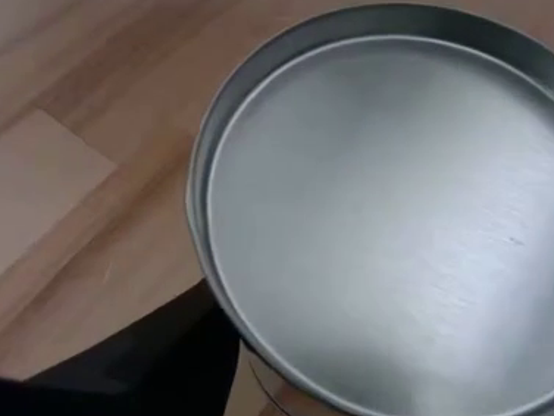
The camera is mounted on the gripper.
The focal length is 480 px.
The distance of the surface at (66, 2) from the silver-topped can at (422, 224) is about 20.5 cm.
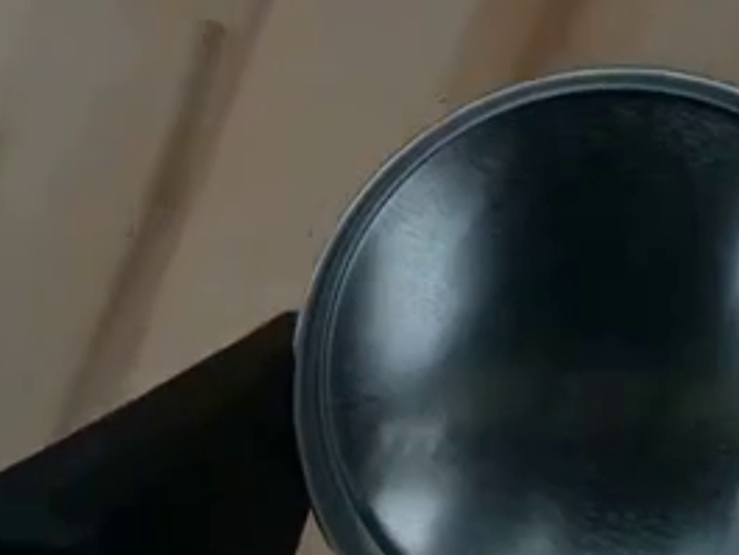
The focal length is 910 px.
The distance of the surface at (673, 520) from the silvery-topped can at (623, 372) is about 1.6 cm.
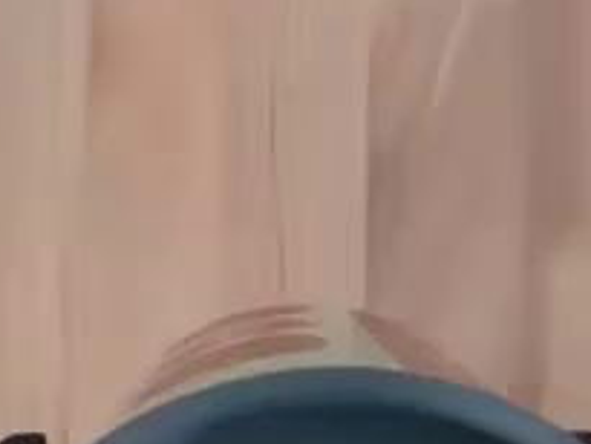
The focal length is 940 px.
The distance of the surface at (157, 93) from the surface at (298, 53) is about 4.5 cm.
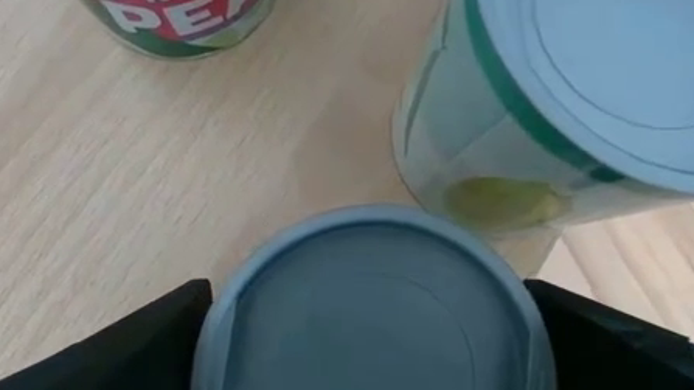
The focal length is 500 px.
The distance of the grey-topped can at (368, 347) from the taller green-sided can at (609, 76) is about 6.0 cm.
